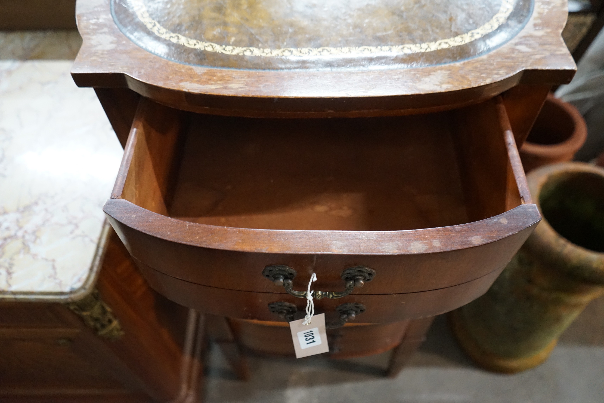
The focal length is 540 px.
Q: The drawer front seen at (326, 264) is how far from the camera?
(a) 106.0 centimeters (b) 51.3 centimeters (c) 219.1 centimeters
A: b
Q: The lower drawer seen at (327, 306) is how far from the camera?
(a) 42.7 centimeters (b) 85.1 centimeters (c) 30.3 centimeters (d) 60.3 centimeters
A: d
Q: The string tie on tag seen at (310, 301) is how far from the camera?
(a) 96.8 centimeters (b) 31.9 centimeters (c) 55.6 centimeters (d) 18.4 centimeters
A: c
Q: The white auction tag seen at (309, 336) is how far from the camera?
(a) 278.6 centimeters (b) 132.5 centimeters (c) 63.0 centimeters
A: c
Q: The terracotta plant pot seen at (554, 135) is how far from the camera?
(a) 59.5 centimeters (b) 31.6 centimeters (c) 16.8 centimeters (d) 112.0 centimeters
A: d
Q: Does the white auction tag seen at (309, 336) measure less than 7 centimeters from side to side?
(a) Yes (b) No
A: a
